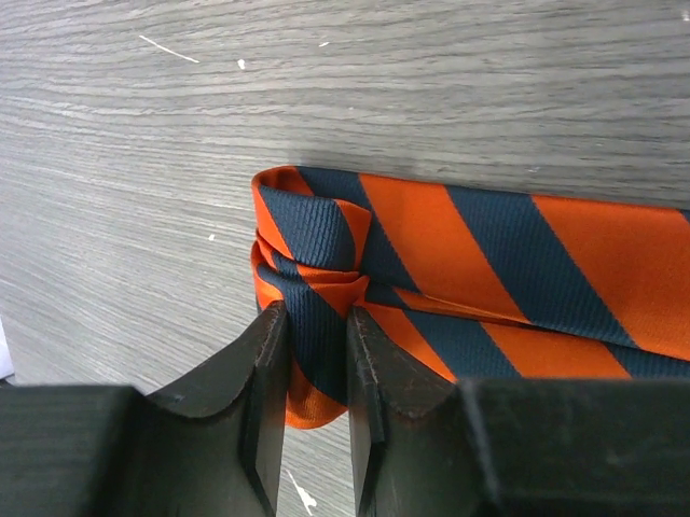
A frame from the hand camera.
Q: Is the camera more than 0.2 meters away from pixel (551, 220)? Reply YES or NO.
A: NO
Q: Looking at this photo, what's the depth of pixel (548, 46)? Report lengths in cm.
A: 11.5 centimeters
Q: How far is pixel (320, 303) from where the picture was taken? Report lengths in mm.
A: 130 millimeters
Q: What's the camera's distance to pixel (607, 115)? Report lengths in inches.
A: 4.4 inches
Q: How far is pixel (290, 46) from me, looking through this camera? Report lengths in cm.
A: 15.4 centimeters
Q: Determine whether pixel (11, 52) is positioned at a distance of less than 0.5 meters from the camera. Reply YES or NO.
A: YES
